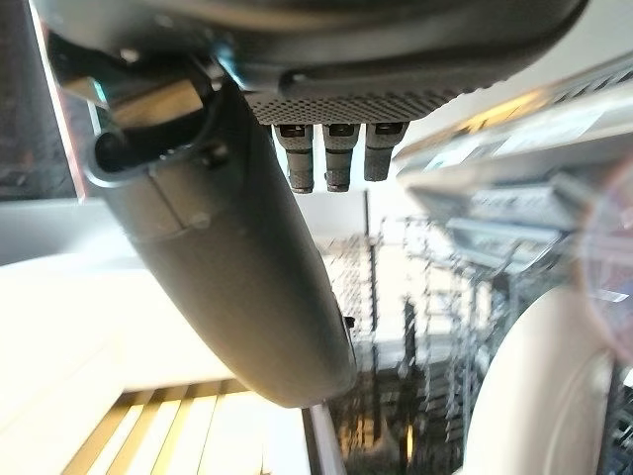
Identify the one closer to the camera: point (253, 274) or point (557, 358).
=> Point (253, 274)
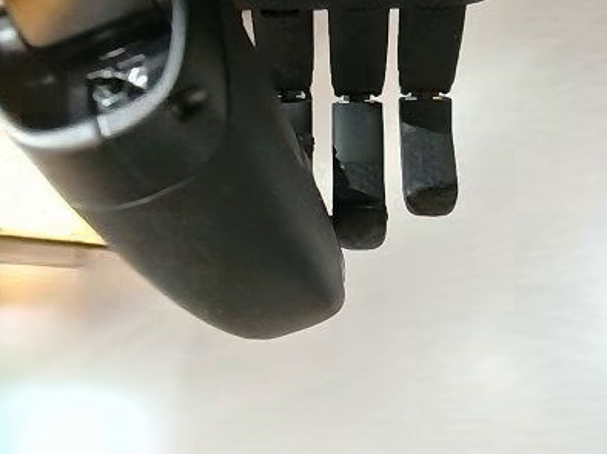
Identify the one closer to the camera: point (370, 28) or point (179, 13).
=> Point (179, 13)
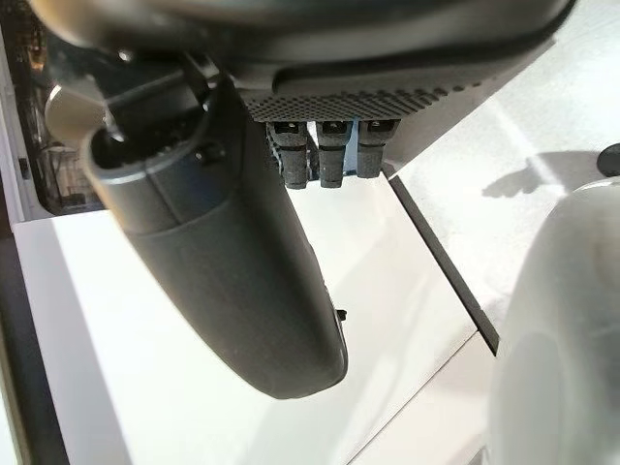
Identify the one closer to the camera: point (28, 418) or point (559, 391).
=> Point (559, 391)
